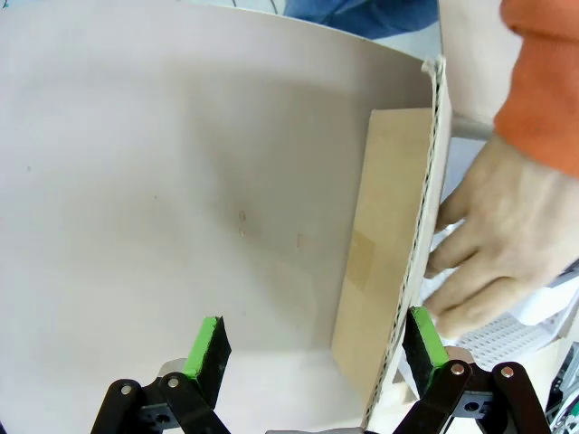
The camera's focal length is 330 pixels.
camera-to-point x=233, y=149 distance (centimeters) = 25.6
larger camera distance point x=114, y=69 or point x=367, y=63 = point x=367, y=63
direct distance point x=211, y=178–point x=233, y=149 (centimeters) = 2.9
